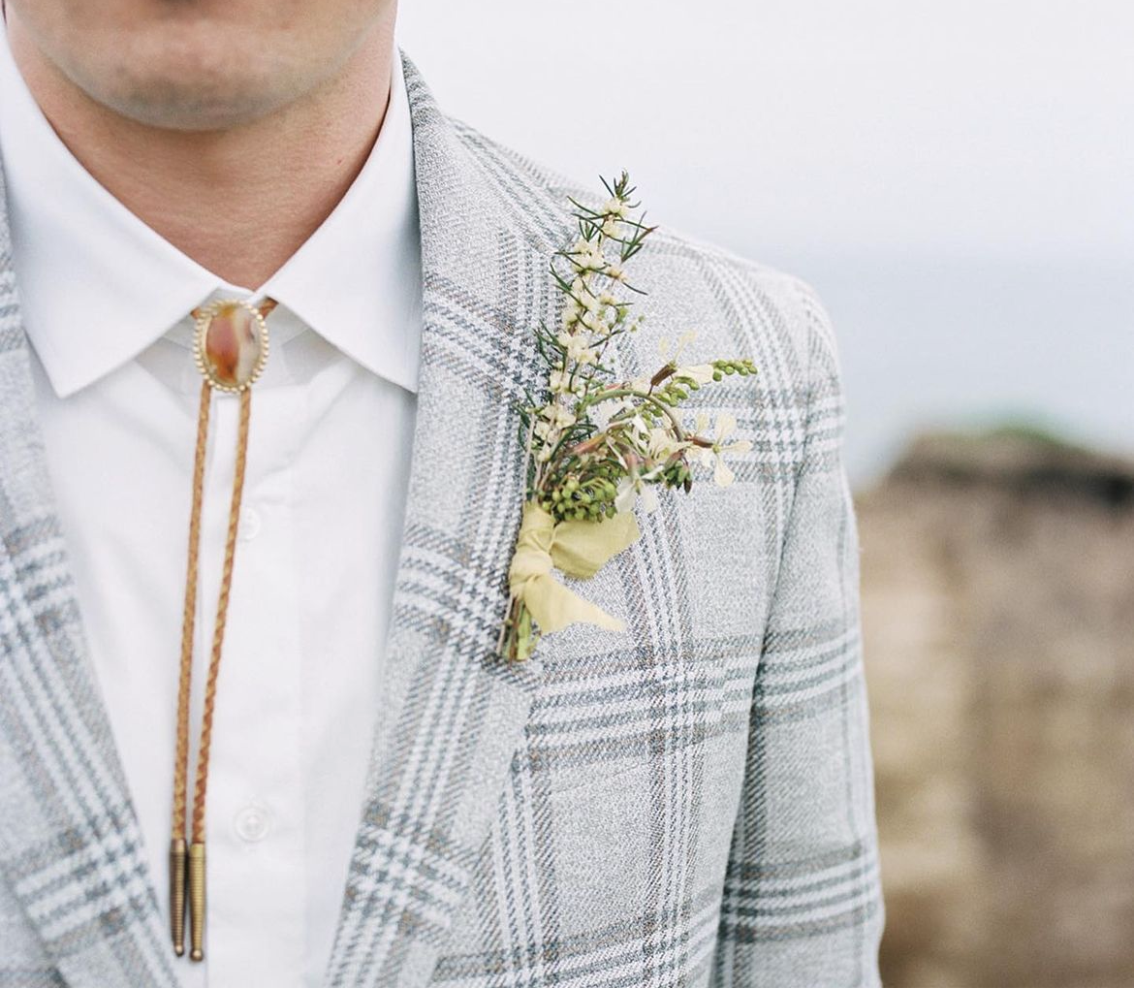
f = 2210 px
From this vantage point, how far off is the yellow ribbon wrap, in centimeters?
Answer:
84.5 cm.
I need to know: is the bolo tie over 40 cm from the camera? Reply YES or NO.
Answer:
YES.
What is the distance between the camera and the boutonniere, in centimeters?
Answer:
86.9 cm.
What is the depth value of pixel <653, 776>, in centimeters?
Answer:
86.4 cm.
